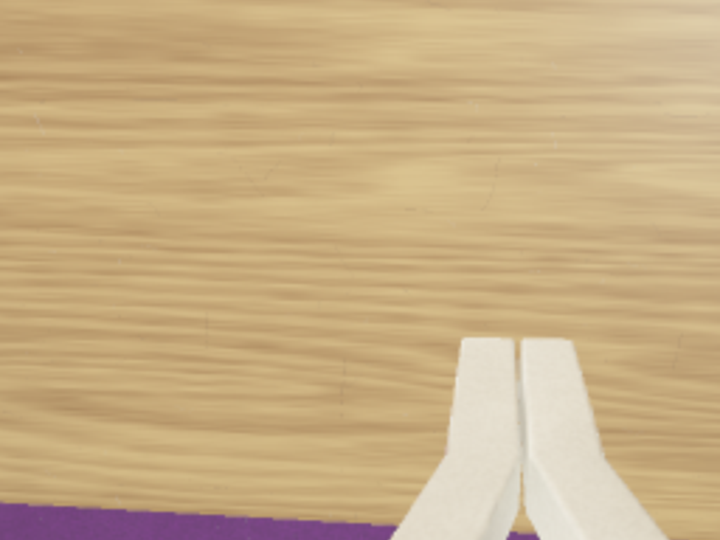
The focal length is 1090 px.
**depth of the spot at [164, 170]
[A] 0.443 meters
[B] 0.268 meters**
A

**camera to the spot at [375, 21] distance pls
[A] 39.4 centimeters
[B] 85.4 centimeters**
A

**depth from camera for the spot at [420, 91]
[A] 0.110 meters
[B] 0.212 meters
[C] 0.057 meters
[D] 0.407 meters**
D

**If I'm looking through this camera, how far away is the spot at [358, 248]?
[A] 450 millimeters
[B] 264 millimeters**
A

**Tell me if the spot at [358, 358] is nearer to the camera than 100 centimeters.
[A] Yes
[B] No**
A

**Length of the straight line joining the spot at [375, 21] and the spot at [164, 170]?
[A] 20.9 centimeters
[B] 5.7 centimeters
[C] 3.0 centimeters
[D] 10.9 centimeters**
D

